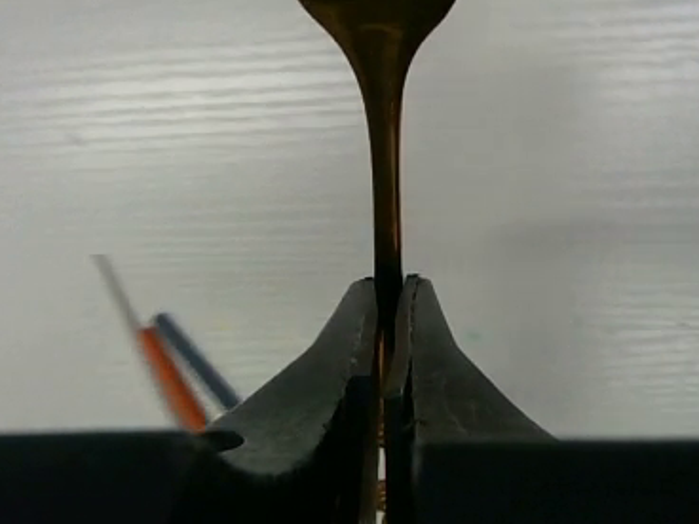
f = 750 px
[request] Camera-to-pixel (382, 27) range?
a: 0.067 m b: 0.105 m
[reply] b: 0.105 m
[request] Out of pixel (346, 431) and pixel (557, 12), which is closer in?
a: pixel (557, 12) b: pixel (346, 431)
[reply] b: pixel (346, 431)
[request] Hey, which is nearer the camera, pixel (151, 393) or pixel (479, 281)?
a: pixel (479, 281) b: pixel (151, 393)
[reply] a: pixel (479, 281)
[request] Find which of pixel (591, 188) and pixel (54, 4) lies farther from the camera.
a: pixel (54, 4) b: pixel (591, 188)
[reply] a: pixel (54, 4)
[request] Roughly how far is pixel (151, 393) from pixel (557, 12) in the actual scene?
a: 0.395 m b: 0.184 m c: 0.085 m d: 0.040 m
[reply] b: 0.184 m
[request] Tell me how far it is between pixel (54, 4) and pixel (479, 281).
a: 0.166 m b: 0.076 m
[reply] a: 0.166 m
